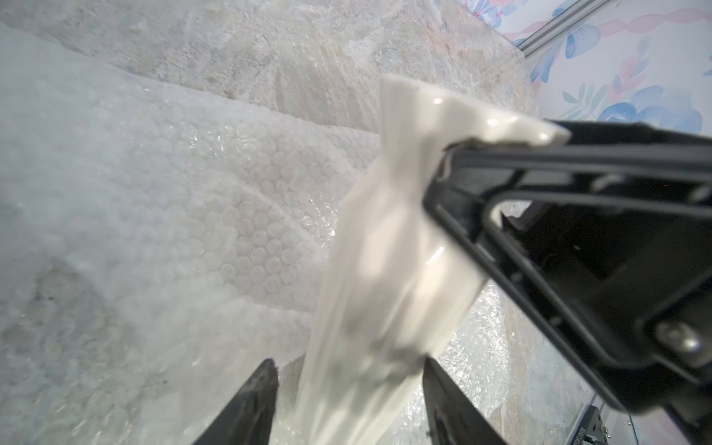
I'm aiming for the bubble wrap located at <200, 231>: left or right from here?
Left.
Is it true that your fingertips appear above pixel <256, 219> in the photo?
No.
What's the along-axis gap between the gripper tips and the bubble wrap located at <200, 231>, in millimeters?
Roughly 77 mm.
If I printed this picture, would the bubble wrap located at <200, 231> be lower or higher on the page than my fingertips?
Higher.
